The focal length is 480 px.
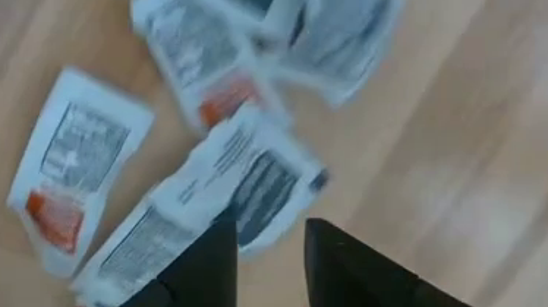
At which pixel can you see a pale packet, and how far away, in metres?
(242, 179), 0.169 metres

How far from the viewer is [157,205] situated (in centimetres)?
15.9

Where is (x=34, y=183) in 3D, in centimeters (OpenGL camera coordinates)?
(-7.6, -0.9, -14.3)

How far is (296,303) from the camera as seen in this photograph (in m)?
0.197

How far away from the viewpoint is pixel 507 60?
195 mm

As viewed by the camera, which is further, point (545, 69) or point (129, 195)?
point (545, 69)

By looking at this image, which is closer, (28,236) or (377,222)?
(28,236)

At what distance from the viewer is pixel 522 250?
233mm

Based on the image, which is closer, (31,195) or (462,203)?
(31,195)

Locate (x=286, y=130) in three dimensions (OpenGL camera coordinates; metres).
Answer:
(0.004, 0.008, -0.170)

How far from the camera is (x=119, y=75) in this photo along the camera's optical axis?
144 mm

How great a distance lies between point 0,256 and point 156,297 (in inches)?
4.32

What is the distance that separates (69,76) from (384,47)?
10.8 cm

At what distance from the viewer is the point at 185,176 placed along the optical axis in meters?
0.159

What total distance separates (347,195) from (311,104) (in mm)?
41

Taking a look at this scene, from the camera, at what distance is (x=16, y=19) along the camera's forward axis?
0.423ft

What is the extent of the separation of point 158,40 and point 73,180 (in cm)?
5.2

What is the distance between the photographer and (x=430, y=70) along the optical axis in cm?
18.4
